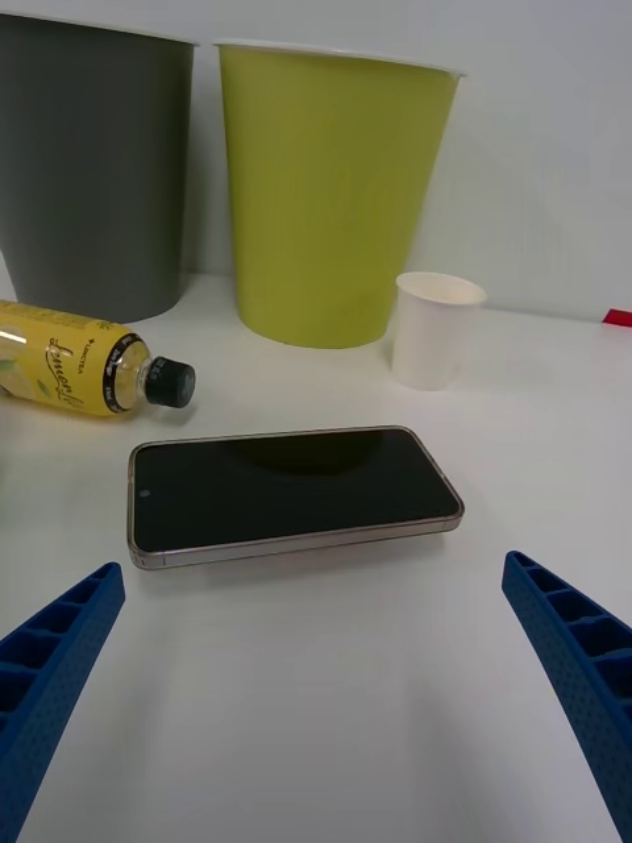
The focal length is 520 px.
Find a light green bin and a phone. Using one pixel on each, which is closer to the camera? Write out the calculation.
Light green bin: pixel (328, 182), depth ≈ 39.5 cm
Phone: pixel (187, 502), depth ≈ 24.2 cm
Comparison: 24.2 < 39.5
Closer: phone
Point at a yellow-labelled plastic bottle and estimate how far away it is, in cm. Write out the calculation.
Pixel: (79, 364)
Edge pixels: (83, 411), (102, 322)
Apparent size = √((102 - 83)² + (411 - 322)²) = 91 px
Actual size ≈ 5.9 cm
Depth = focal length · actual size / apparent size = 520 · 5.9 / 91 = 33.7 cm
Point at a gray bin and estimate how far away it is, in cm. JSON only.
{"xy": [92, 150], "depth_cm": 38.8}
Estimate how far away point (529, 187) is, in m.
0.553
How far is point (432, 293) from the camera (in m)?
0.439
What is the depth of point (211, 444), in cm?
28.0
